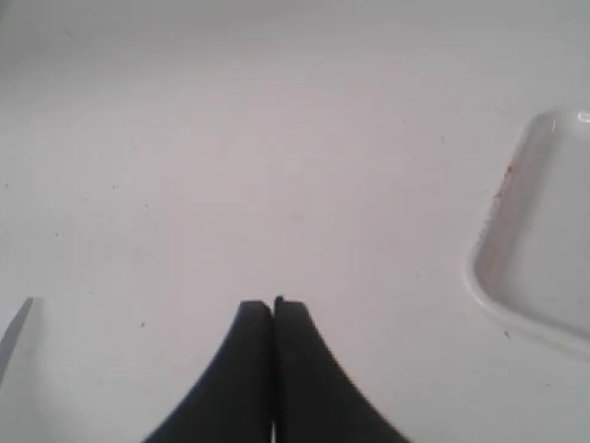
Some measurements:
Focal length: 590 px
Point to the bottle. not in the image
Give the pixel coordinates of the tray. 508,286
